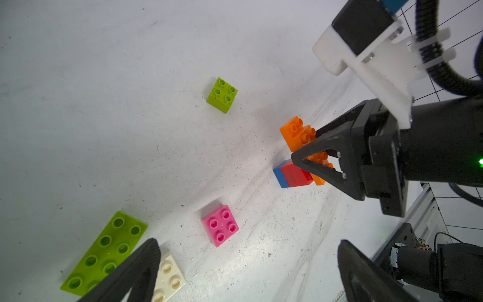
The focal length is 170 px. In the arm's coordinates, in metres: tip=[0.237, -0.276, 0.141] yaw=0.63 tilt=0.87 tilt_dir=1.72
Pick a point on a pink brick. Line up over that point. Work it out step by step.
Pink brick: pixel (219, 225)
Spot straight below the gripper: (201, 225)
Error right in the picture ≈ 0.018 m
Error up in the picture ≈ -0.001 m
Picture right, in the arm's axes = (cos(yaw), sin(yaw)) = (cos(0.63), sin(0.63)) = (0.808, 0.589)
Picture up, in the arm's axes = (-sin(yaw), cos(yaw)) = (-0.589, 0.808)
Move = error right × picture right + error up × picture up = 0.018 × (0.808, 0.589) + (-0.001) × (-0.589, 0.808) = (0.015, 0.010) m
New position = tip + move = (0.237, -0.276) + (0.015, 0.010) = (0.252, -0.266) m
Length of the move = √(0.015² + 0.010²) = 0.018 m
Lined up before moving (within 0.02 m)? 0.018 < 0.02, so yes
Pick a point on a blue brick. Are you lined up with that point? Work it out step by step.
Blue brick: pixel (278, 175)
Spot straight below the gripper: (201, 225)
Error right in the picture ≈ 0.110 m
Error up in the picture ≈ 0.059 m
Picture right, in the arm's axes = (cos(yaw), sin(yaw)) = (cos(0.63), sin(0.63)) = (0.808, 0.589)
Picture up, in the arm's axes = (-sin(yaw), cos(yaw)) = (-0.589, 0.808)
Move = error right × picture right + error up × picture up = 0.110 × (0.808, 0.589) + 0.059 × (-0.589, 0.808) = (0.054, 0.112) m
New position = tip + move = (0.237, -0.276) + (0.054, 0.112) = (0.291, -0.164) m
Length of the move = √(0.054² + 0.112²) = 0.124 m
Lined up (within 0.02 m)? 0.124 ≥ 0.02, so no
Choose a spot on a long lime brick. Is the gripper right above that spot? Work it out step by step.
Long lime brick: pixel (104, 252)
Spot straight below the gripper: (201, 225)
Error right in the picture ≈ -0.084 m
Error up in the picture ≈ -0.017 m
Picture right, in the arm's axes = (cos(yaw), sin(yaw)) = (cos(0.63), sin(0.63)) = (0.808, 0.589)
Picture up, in the arm's axes = (-sin(yaw), cos(yaw)) = (-0.589, 0.808)
Move = error right × picture right + error up × picture up = -0.084 × (0.808, 0.589) + (-0.017) × (-0.589, 0.808) = (-0.058, -0.063) m
New position = tip + move = (0.237, -0.276) + (-0.058, -0.063) = (0.179, -0.339) m
Length of the move = √((-0.058)² + (-0.063)²) = 0.086 m
Lined up (within 0.02 m)? 0.086 ≥ 0.02, so no
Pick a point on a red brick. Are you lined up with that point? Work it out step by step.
Red brick: pixel (295, 176)
Spot straight below the gripper: (201, 225)
Error right in the picture ≈ 0.114 m
Error up in the picture ≈ 0.054 m
Picture right, in the arm's axes = (cos(yaw), sin(yaw)) = (cos(0.63), sin(0.63)) = (0.808, 0.589)
Picture up, in the arm's axes = (-sin(yaw), cos(yaw)) = (-0.589, 0.808)
Move = error right × picture right + error up × picture up = 0.114 × (0.808, 0.589) + 0.054 × (-0.589, 0.808) = (0.060, 0.111) m
New position = tip + move = (0.237, -0.276) + (0.060, 0.111) = (0.297, -0.165) m
Length of the move = √(0.060² + 0.111²) = 0.126 m
Lined up (within 0.02 m)? 0.126 ≥ 0.02, so no
